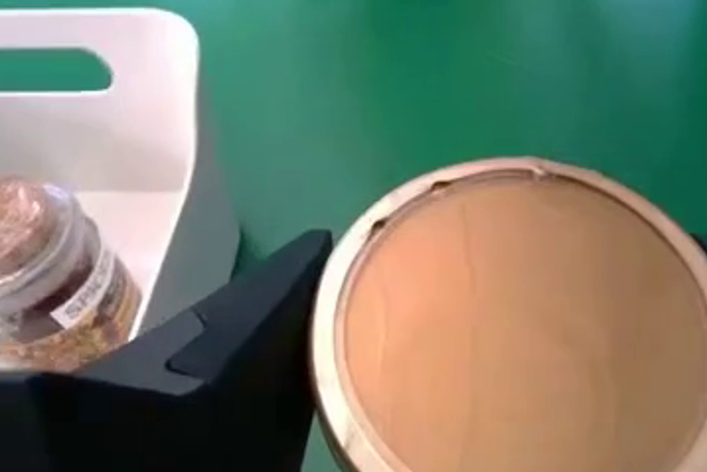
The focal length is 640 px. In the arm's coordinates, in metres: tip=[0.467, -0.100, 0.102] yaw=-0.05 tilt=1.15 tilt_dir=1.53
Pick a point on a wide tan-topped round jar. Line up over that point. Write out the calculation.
Wide tan-topped round jar: at (528, 322)
Where the gripper would land: (493, 264)
Error right in the picture ≈ 0.003 m
Error up in the picture ≈ -0.019 m
Picture right, in the arm's axes = (cos(yaw), sin(yaw)) = (cos(-0.05), sin(-0.05)) = (0.999, -0.050)
Picture up, in the arm's axes = (-sin(yaw), cos(yaw)) = (0.050, 0.999)
Move = error right × picture right + error up × picture up = 0.003 × (0.999, -0.050) + (-0.019) × (0.050, 0.999) = (0.002, -0.019) m
New position = tip + move = (0.467, -0.100) + (0.002, -0.019) = (0.469, -0.119) m
Length of the move = √(0.002² + (-0.019)²) = 0.019 m
Already lined up (within 0.02 m)? 0.019 < 0.02, so yes
